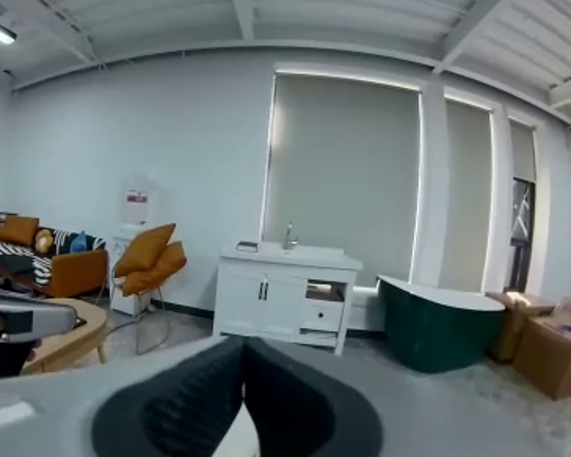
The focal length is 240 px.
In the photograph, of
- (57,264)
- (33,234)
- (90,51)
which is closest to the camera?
(57,264)

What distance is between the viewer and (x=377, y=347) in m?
1.881

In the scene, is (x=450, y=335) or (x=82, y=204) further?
(x=82, y=204)

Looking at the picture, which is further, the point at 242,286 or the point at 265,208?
the point at 265,208

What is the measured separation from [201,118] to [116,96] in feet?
3.665

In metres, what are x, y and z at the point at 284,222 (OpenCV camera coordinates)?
(-0.005, -0.056, 2.151)

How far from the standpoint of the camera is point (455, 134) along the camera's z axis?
210.2cm

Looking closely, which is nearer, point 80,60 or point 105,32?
point 105,32

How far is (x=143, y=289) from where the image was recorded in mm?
1383

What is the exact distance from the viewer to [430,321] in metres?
1.455

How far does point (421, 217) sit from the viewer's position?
2.114 m

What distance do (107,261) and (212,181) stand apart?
1.460 m

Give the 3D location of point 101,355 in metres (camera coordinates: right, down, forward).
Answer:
(-0.953, 0.691, 0.939)

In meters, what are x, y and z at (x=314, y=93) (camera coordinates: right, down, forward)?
(0.305, -1.284, 2.101)

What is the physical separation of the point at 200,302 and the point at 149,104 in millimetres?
2063

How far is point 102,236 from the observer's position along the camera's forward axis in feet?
6.773

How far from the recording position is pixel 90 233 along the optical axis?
2.064 m

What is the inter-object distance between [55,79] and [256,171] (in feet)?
10.483

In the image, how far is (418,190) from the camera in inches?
84.77

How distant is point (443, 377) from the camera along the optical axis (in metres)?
1.423

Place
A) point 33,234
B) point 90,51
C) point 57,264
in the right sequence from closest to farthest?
point 57,264, point 90,51, point 33,234

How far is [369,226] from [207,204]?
58.58 inches

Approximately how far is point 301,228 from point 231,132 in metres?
1.087
